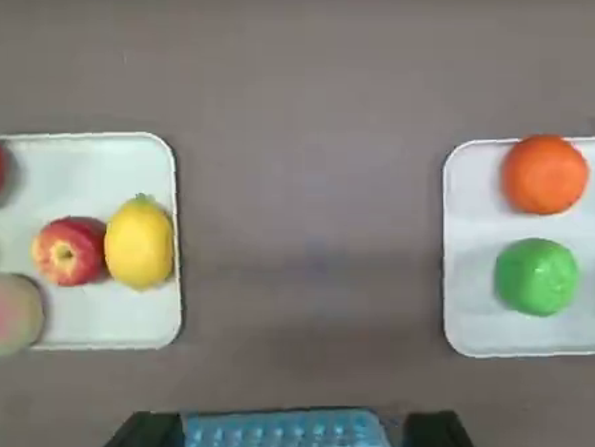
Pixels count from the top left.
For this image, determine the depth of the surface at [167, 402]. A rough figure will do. 0.54 meters
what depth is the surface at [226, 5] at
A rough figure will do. 0.53 meters
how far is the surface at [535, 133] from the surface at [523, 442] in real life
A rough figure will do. 0.32 meters
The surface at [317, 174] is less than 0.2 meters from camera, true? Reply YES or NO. NO
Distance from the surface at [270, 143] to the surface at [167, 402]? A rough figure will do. 0.29 meters
